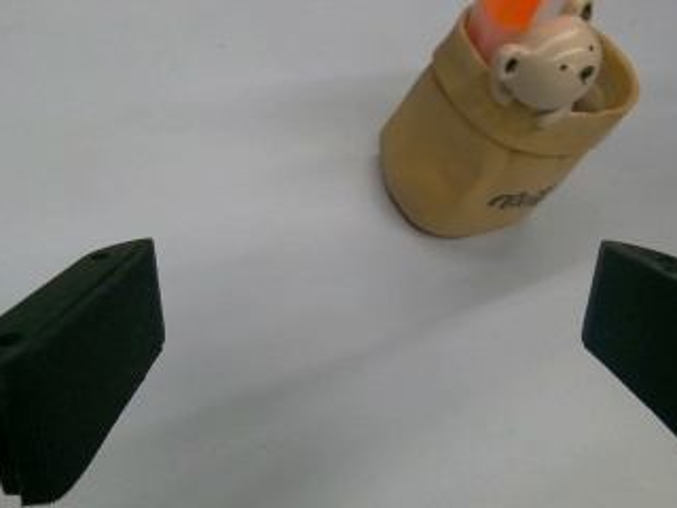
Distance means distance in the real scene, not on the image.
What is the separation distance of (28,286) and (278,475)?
0.11 m

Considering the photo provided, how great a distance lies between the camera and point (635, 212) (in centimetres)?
25.9

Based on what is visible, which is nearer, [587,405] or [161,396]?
[161,396]

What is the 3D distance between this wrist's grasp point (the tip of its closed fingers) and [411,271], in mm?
93

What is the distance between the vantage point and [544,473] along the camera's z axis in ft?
0.56

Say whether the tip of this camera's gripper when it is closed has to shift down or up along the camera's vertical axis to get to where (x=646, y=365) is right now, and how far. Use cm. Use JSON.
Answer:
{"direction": "down", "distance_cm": 1.8}

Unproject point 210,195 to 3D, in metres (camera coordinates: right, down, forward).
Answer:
(-0.055, -0.025, 0.197)

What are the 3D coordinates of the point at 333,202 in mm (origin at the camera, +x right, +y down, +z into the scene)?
(-2, -24, 211)

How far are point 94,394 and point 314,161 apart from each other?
16.4 cm

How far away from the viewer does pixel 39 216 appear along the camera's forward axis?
0.17 meters

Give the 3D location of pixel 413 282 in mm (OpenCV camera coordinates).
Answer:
(33, 12, 200)

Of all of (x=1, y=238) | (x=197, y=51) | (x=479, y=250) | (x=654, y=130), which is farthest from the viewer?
(x=654, y=130)

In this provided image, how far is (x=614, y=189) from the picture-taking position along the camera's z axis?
10.44 inches

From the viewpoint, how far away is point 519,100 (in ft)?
0.49

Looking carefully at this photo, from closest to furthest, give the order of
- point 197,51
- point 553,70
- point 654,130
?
point 553,70 < point 197,51 < point 654,130

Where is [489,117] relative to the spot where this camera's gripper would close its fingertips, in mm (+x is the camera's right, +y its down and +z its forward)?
(42, -50, 48)

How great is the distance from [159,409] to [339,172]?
129mm

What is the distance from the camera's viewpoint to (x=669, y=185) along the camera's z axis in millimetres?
281

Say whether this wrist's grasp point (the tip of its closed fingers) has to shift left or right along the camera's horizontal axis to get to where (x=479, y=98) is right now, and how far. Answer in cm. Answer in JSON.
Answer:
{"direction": "right", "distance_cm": 3.8}

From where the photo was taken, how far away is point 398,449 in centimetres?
16.3

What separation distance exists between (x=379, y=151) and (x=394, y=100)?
42mm

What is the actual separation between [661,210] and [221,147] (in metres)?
0.25

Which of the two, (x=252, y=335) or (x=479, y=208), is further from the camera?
(x=479, y=208)

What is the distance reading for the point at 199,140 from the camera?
210mm

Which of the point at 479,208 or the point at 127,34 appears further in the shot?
the point at 127,34

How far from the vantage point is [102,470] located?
0.456ft

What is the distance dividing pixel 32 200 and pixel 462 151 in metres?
0.17
